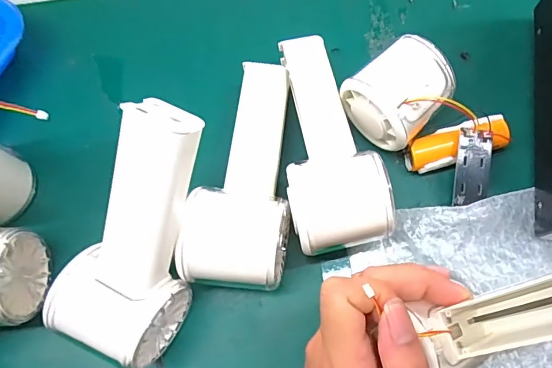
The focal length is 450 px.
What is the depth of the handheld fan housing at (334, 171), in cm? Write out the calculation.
Edge pixels: (301, 37), (353, 246)
Actual size ≈ 14.6 cm
Size in pixels = sqrt((353 - 301)^2 + (246 - 37)^2) = 215 px
Distance = focal length * actual size / size in pixels = 450 * 14.6 / 215 = 30.6 cm
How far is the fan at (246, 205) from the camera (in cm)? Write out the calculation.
Edge pixels: (258, 62), (225, 286)
Actual size ≈ 14.9 cm
Size in pixels = sqrt((258 - 225)^2 + (286 - 62)^2) = 226 px
Distance = focal length * actual size / size in pixels = 450 * 14.9 / 226 = 29.7 cm
